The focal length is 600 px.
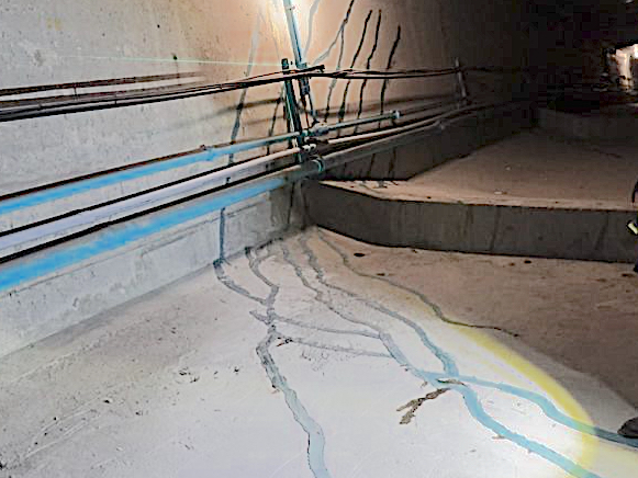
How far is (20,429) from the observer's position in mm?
2204

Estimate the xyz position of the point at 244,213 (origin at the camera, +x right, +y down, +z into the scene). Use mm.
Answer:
(-502, -177, 4015)

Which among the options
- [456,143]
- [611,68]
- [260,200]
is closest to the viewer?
[260,200]

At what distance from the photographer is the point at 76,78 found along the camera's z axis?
9.47ft

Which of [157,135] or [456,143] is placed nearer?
[157,135]

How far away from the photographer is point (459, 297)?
3302 mm

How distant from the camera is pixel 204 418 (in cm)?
224

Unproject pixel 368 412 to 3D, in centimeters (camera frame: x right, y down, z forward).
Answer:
(18, 64, 225)

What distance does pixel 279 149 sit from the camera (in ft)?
14.1

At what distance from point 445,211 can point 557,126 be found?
18.8ft

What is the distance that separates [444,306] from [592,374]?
0.87 metres

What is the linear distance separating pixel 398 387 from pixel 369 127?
3.48 metres

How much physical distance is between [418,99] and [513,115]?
313 centimetres

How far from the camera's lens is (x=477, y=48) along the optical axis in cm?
799

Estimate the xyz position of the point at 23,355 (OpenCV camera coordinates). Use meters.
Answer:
(-1.32, 0.52, 2.70)

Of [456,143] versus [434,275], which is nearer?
[434,275]

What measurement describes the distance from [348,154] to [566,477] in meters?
2.98

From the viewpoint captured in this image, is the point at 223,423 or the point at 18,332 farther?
the point at 18,332

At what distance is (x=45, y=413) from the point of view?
7.52 ft

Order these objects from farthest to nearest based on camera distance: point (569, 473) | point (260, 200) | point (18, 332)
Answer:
point (260, 200) → point (18, 332) → point (569, 473)

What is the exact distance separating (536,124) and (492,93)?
1.73 meters

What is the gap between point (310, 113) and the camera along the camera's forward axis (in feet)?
14.7

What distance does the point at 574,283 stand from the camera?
3.43 m
